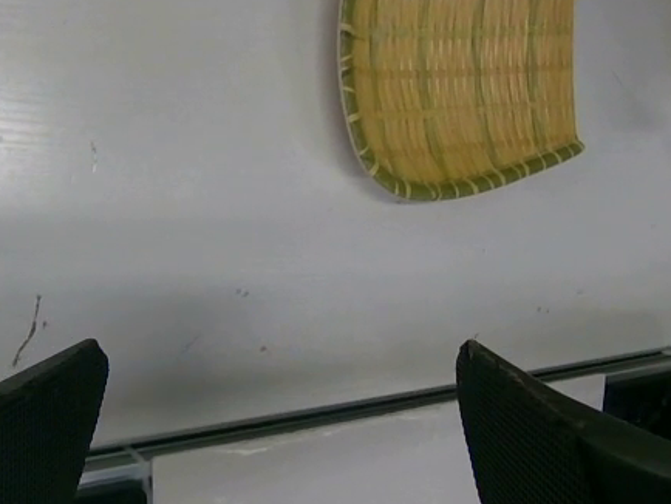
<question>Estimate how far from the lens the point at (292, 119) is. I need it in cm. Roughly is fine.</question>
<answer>Somewhere near 38 cm.</answer>
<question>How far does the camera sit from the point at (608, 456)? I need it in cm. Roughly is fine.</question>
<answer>I'd say 8 cm.</answer>
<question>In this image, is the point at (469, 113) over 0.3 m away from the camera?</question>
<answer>yes</answer>
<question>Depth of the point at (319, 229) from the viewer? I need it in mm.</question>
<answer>It's about 398 mm away.</answer>
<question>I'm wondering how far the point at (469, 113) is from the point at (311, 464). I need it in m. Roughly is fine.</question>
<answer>I'd say 0.27 m.</answer>
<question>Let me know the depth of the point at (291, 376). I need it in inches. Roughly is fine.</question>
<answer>The depth is 16 in.</answer>
